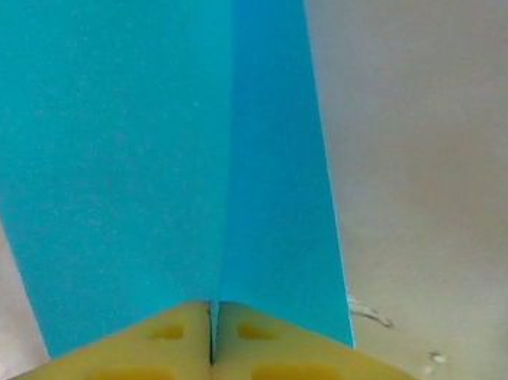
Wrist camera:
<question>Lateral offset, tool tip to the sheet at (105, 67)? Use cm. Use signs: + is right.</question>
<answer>-1.7</answer>
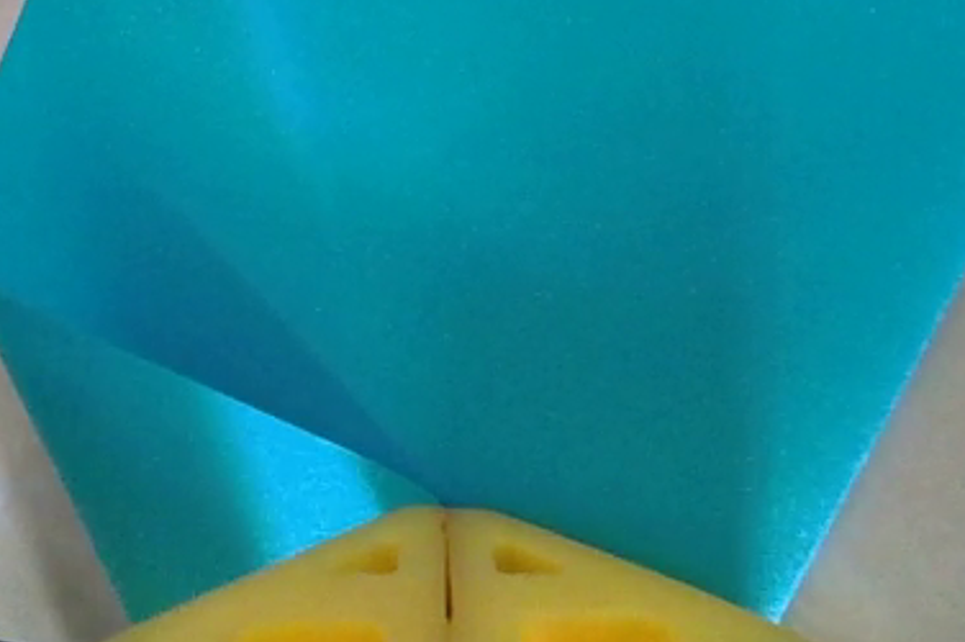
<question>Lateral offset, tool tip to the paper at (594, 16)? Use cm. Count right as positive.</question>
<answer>1.1</answer>
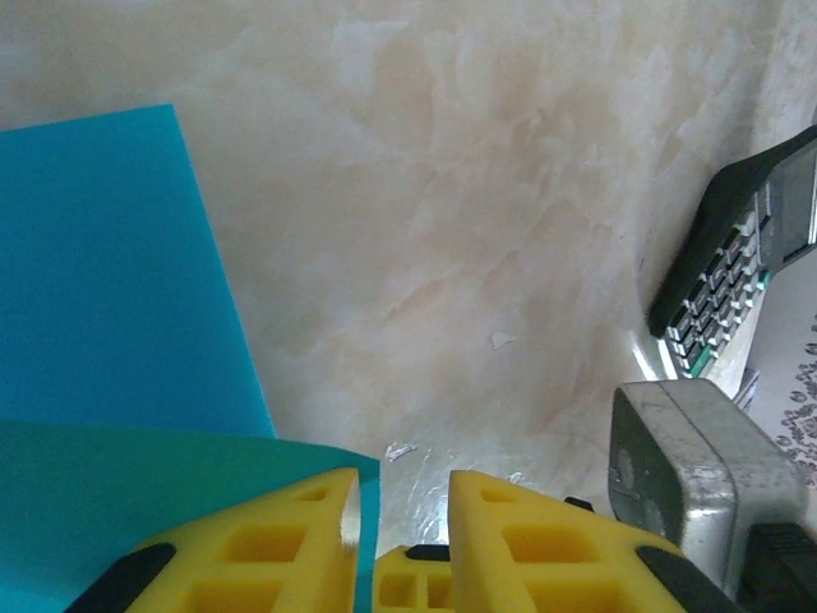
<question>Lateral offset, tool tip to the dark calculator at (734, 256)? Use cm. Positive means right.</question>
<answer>18.2</answer>
